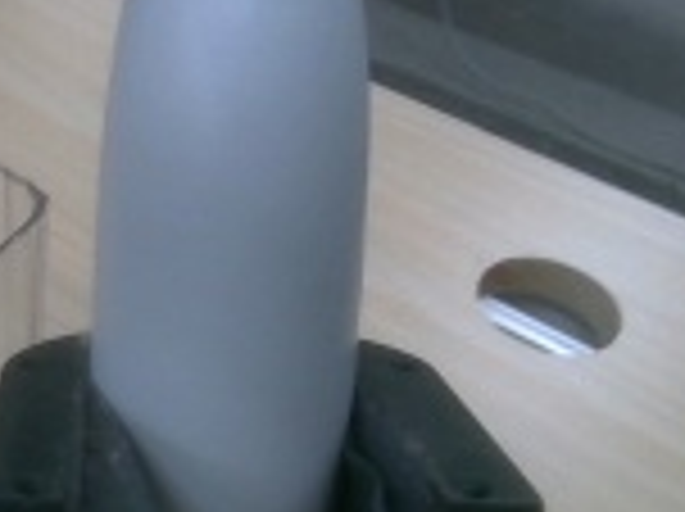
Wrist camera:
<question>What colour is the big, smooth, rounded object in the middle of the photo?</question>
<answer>It is a bluish grey.</answer>
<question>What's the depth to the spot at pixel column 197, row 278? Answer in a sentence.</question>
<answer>From where the picture was taken, the spot at pixel column 197, row 278 is about 81 mm away.</answer>
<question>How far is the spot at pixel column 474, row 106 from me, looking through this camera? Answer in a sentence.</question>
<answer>The distance between the lens and the spot at pixel column 474, row 106 is 1688 mm.</answer>
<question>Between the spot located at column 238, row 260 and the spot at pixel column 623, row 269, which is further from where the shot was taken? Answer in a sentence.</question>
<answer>Of the two, the spot at pixel column 623, row 269 and the spot located at column 238, row 260, the farther is the spot at pixel column 623, row 269.</answer>
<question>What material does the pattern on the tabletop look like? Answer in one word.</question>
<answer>Wood</answer>
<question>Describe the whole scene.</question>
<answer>A large, smooth, rounded object stands up close to the camera, with dark gripper parts on both sides of its lower end. Behind it is a light tabletop with a round hole on the right and a dark area beyond its far edge. Part of a clear, see-through object shows at the left edge.</answer>
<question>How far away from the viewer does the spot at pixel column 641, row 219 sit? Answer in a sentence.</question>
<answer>The z-distance from the camera to the spot at pixel column 641, row 219 is 426 mm.</answer>
